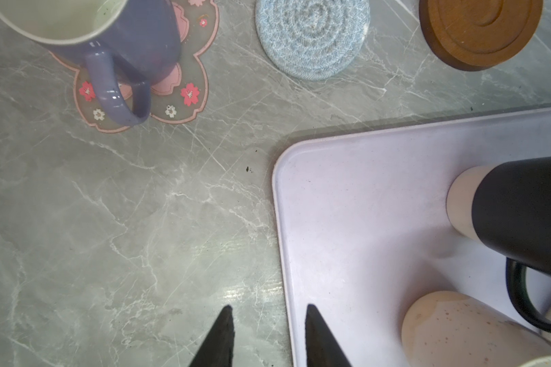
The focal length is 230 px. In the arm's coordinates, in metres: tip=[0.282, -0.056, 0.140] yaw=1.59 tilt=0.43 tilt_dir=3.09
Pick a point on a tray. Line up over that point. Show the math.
Tray: pixel (372, 246)
Spot straight below the gripper: (263, 238)
Offset right in the image ≈ 0.108 m
Offset up in the image ≈ -0.009 m
Image right, in the arm's axes = (cos(yaw), sin(yaw)) = (cos(1.59), sin(1.59)) = (-0.019, 1.000)
Image up, in the arm's axes = (-sin(yaw), cos(yaw)) = (-1.000, -0.019)
Move = offset right × image right + offset up × image up = 0.108 × (-0.019, 1.000) + (-0.009) × (-1.000, -0.019) = (0.007, 0.108) m
Target = tip + move = (0.282, -0.056) + (0.007, 0.108) = (0.289, 0.052) m
Distance to move = √(0.007² + 0.108²) = 0.108 m
Already lined up (within 0.02 m)? 0.108 ≥ 0.02, so no
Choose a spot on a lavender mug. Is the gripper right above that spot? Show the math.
Lavender mug: pixel (110, 29)
Spot straight below the gripper: (263, 238)
Offset right in the image ≈ -0.084 m
Offset up in the image ≈ 0.131 m
Image right, in the arm's axes = (cos(yaw), sin(yaw)) = (cos(1.59), sin(1.59)) = (-0.019, 1.000)
Image up, in the arm's axes = (-sin(yaw), cos(yaw)) = (-1.000, -0.019)
Move = offset right × image right + offset up × image up = -0.084 × (-0.019, 1.000) + 0.131 × (-1.000, -0.019) = (-0.129, -0.086) m
Target = tip + move = (0.282, -0.056) + (-0.129, -0.086) = (0.153, -0.142) m
Distance to move = √((-0.129)² + (-0.086)²) = 0.155 m
Lined up (within 0.02 m)? 0.155 ≥ 0.02, so no
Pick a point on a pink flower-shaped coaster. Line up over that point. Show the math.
Pink flower-shaped coaster: pixel (179, 95)
Spot straight below the gripper: (263, 238)
Offset right in the image ≈ -0.077 m
Offset up in the image ≈ 0.125 m
Image right, in the arm's axes = (cos(yaw), sin(yaw)) = (cos(1.59), sin(1.59)) = (-0.019, 1.000)
Image up, in the arm's axes = (-sin(yaw), cos(yaw)) = (-1.000, -0.019)
Move = offset right × image right + offset up × image up = -0.077 × (-0.019, 1.000) + 0.125 × (-1.000, -0.019) = (-0.124, -0.079) m
Target = tip + move = (0.282, -0.056) + (-0.124, -0.079) = (0.158, -0.135) m
Distance to move = √((-0.124)² + (-0.079)²) = 0.147 m
Already lined up (within 0.02 m)? 0.147 ≥ 0.02, so no
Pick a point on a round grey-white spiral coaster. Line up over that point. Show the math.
Round grey-white spiral coaster: pixel (313, 22)
Spot straight below the gripper: (263, 238)
Offset right in the image ≈ 0.046 m
Offset up in the image ≈ 0.186 m
Image right, in the arm's axes = (cos(yaw), sin(yaw)) = (cos(1.59), sin(1.59)) = (-0.019, 1.000)
Image up, in the arm's axes = (-sin(yaw), cos(yaw)) = (-1.000, -0.019)
Move = offset right × image right + offset up × image up = 0.046 × (-0.019, 1.000) + 0.186 × (-1.000, -0.019) = (-0.187, 0.042) m
Target = tip + move = (0.282, -0.056) + (-0.187, 0.042) = (0.095, -0.014) m
Distance to move = √((-0.187)² + 0.042²) = 0.192 m
Already lined up (within 0.02 m)? 0.192 ≥ 0.02, so no
